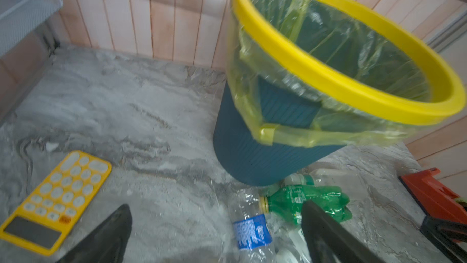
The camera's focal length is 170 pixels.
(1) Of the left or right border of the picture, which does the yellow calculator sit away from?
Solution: Right
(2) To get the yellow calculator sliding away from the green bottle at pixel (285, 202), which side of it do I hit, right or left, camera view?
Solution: Right
